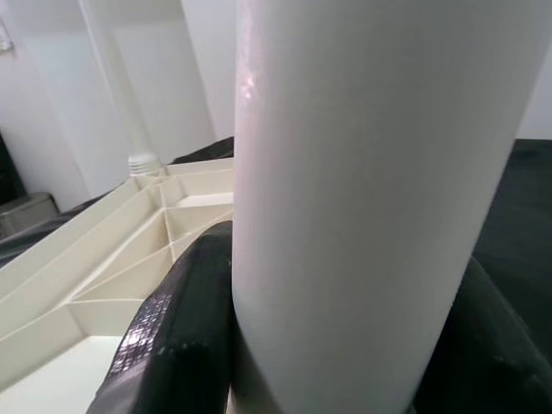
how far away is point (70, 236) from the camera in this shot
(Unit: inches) 18.4
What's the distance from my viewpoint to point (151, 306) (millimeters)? 61
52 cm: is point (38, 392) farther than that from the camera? No.
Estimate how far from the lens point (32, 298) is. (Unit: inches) 14.6
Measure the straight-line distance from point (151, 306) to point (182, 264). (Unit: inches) 0.4
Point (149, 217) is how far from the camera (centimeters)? 53.8
